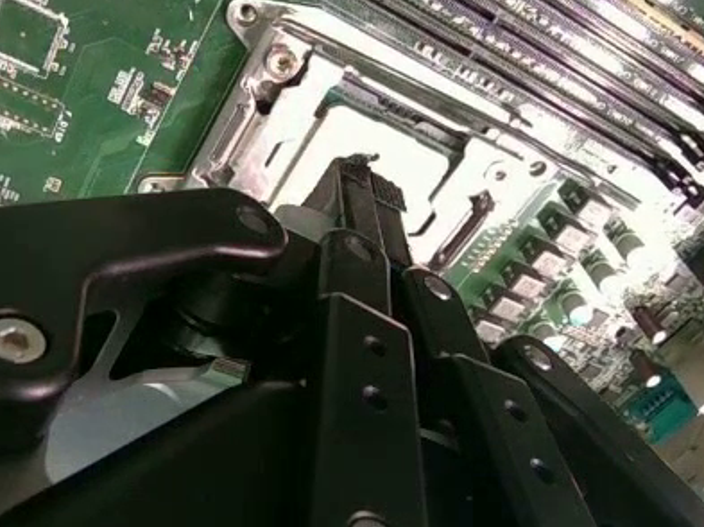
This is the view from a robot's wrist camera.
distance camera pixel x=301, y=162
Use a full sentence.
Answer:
Seen from the camera, pixel x=301, y=162 lies at a depth of 18.8 centimetres.
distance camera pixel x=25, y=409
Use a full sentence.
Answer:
Seen from the camera, pixel x=25, y=409 lies at a depth of 6.6 centimetres.
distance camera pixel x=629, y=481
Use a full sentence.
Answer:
Seen from the camera, pixel x=629, y=481 lies at a depth of 10.4 centimetres.
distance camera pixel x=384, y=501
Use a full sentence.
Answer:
Seen from the camera, pixel x=384, y=501 lies at a depth of 7.2 centimetres.
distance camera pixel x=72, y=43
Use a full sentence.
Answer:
Seen from the camera, pixel x=72, y=43 lies at a depth of 16.7 centimetres.
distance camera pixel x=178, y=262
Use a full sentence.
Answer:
Seen from the camera, pixel x=178, y=262 lies at a depth of 9.7 centimetres.
